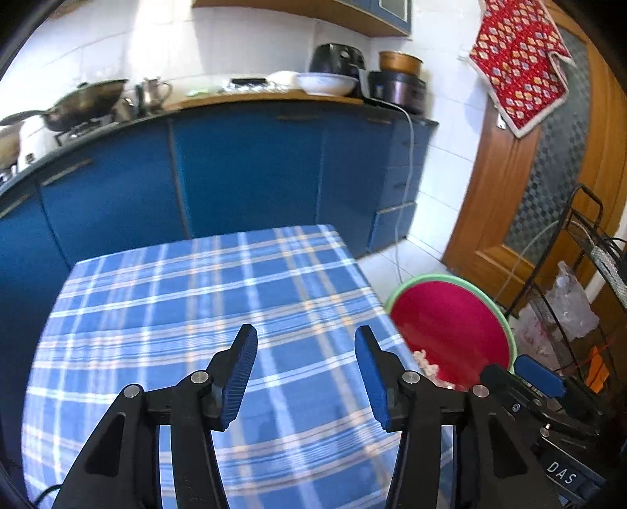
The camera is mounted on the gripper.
distance from pixel (417, 95) to the checked tablecloth at pixel (176, 313) is roughly forty-nine inches
Out of pixel (104, 228) and the checked tablecloth at pixel (176, 313), the one further from the camera is pixel (104, 228).
In this image, the depth of pixel (415, 124) is roughly thirty-six inches.
Checking pixel (376, 130) against pixel (435, 353), the farther from the camera turns out to be pixel (376, 130).
distance from pixel (431, 217) to pixel (104, 228) is roughly fifty-nine inches
Of the pair pixel (417, 95) and pixel (431, 217), the one farther out is pixel (431, 217).
